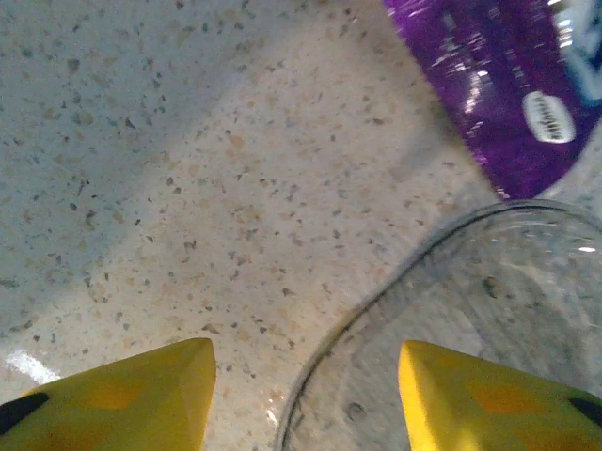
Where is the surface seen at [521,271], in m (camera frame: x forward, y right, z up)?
(0.136, 0.083, -0.017)

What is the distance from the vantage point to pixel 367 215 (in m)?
0.12

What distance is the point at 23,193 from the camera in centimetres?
9.7

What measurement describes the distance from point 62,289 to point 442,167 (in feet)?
0.40

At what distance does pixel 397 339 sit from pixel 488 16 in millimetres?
102

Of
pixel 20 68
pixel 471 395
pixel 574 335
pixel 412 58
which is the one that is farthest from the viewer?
pixel 574 335

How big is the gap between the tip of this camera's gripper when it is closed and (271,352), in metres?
0.03

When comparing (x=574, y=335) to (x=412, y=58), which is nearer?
(x=412, y=58)

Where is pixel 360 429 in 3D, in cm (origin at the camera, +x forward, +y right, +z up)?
(12.7, 2.1, -7.2)

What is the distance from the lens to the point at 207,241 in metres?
0.11

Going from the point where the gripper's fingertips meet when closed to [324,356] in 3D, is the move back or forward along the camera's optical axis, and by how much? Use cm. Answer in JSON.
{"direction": "forward", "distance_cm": 2.8}

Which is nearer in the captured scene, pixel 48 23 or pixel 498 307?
pixel 48 23

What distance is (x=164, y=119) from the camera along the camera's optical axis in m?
0.10

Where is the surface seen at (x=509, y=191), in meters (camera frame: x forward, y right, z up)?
(0.127, 0.073, 0.012)

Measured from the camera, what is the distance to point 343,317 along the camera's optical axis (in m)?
0.12

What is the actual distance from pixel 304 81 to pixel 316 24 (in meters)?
0.02

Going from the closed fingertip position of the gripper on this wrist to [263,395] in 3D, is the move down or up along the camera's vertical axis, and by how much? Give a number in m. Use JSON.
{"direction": "down", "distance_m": 0.021}

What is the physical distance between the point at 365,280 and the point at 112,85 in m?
0.10

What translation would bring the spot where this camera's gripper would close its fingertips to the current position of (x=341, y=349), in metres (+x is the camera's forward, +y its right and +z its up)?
(0.029, 0.012, -0.008)

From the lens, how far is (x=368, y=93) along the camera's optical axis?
11.6cm

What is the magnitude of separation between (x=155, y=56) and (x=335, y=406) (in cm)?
12.2

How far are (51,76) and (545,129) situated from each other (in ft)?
0.47

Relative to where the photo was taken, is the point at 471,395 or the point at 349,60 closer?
the point at 471,395

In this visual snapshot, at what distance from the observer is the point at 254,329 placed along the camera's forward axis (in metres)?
0.12

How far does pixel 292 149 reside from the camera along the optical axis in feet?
0.37

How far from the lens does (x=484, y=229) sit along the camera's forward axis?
130 mm

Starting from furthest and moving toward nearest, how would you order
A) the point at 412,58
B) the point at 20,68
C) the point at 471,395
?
1. the point at 412,58
2. the point at 20,68
3. the point at 471,395
